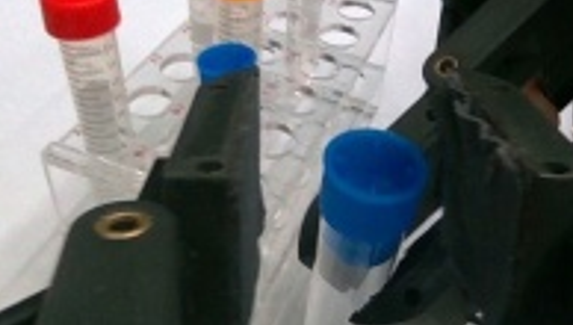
Q: Along the viewing direction, how far away is the spot at [19, 223]? Report lengths in millimeters. Use a full sentence.
A: The picture puts the spot at [19, 223] at a depth of 279 millimetres.
Q: How far into the scene is the spot at [214, 317], counting from the camera? Report lengths in millimeters. Use a full sentence.
A: The spot at [214, 317] has a depth from the camera of 81 millimetres.
Q: what is distance of the spot at [397, 25] to the camera
Report lengths in millimeters. Use a full sentence.
A: In camera coordinates, the spot at [397, 25] has a depth of 408 millimetres.
Q: How far is the spot at [500, 33] from where the picture was taken? Report lengths in millimeters. Use a full sentence.
A: The camera depth at the spot at [500, 33] is 124 millimetres.
Q: How much distance separates the camera from the spot at [524, 155]? Report lengths in millimeters. Use a full sentence.
A: The depth of the spot at [524, 155] is 71 millimetres.
Q: Which one is more distant from the lens: the spot at [420, 119] or the spot at [388, 214]? Use a full sentence.
A: Comparing the spot at [388, 214] and the spot at [420, 119], the more distant object is the spot at [420, 119].
Q: For the log: distance between the spot at [524, 155] and the spot at [500, 33]? Report lengths in millimeters. Use a full sentence.
A: A straight line from the spot at [524, 155] to the spot at [500, 33] would be 60 millimetres long.
Q: How far does the spot at [420, 119] sit from the spot at [388, 214]? Report lengths in millimeters. Use a full sentence.
A: A straight line from the spot at [388, 214] to the spot at [420, 119] would be 45 millimetres long.
